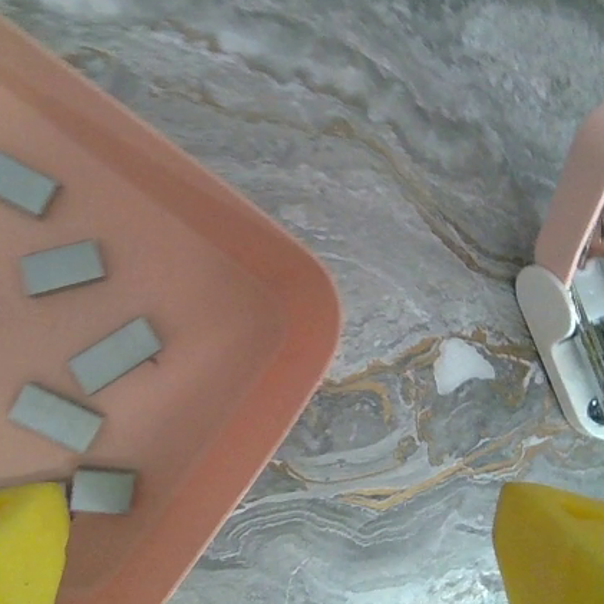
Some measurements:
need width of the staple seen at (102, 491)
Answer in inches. 0.5 inches
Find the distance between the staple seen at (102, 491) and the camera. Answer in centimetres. 16.8 centimetres
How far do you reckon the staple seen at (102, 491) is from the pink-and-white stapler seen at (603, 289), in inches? 6.6 inches
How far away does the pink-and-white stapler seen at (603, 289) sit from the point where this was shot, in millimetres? 177 millimetres
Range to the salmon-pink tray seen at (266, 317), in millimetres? 182 millimetres
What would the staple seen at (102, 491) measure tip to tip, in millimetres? 18 millimetres
